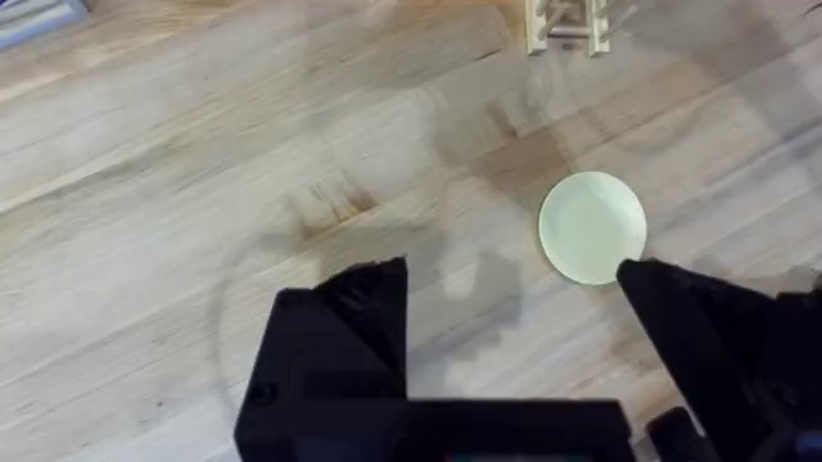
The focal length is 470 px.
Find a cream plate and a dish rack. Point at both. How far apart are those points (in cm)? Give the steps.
Cream plate: at (592, 227), depth ~ 47.7 cm
Dish rack: at (567, 23), depth ~ 49.5 cm
Difference across the image ~ 21.7 cm
Depth difference = 49.5 - 47.7 = 1.8 cm
Straight-line distance = sqrt(difference across the image**2 + depth difference**2) = sqrt(21.7**2 + 1.8**2) = 21.8 cm
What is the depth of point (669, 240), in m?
0.492
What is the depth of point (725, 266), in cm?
49.8
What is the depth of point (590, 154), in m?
0.487
